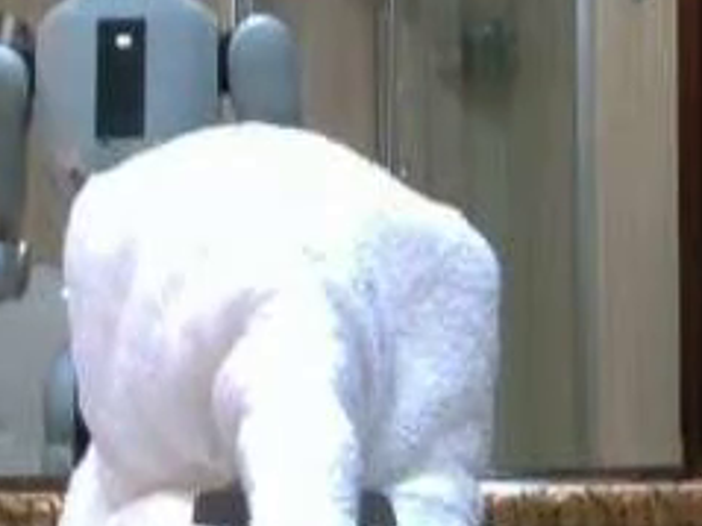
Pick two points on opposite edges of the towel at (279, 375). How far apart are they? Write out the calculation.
Physical size: about 10.5 cm
Opposite edges: (77, 368), (493, 383)
Apparent size = sqrt((493 - 77)^2 + (383 - 368)^2) = 416 px
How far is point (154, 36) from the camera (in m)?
1.429
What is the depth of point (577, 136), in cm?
230.5
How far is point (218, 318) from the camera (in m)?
0.214
